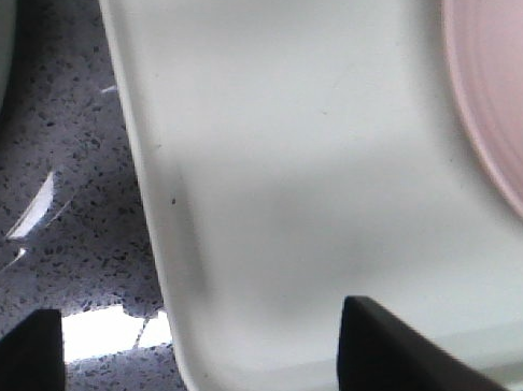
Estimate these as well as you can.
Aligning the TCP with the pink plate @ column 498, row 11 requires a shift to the right.
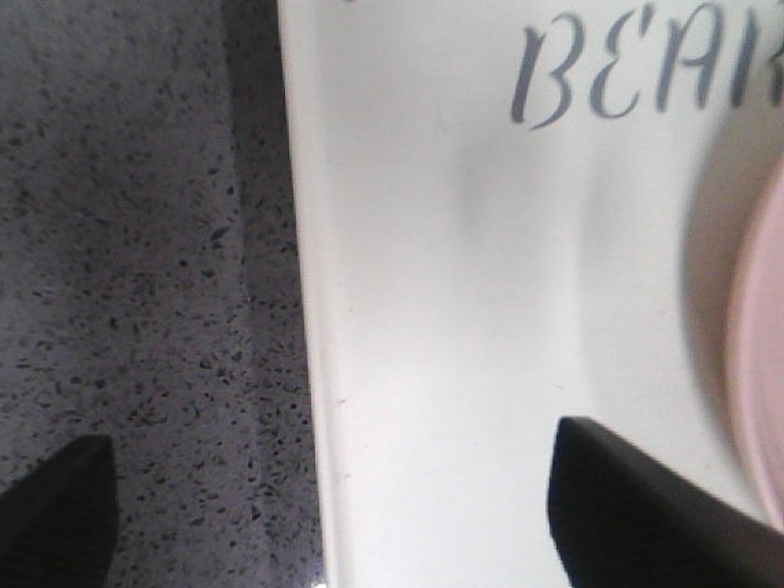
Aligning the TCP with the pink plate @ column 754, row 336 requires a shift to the right.
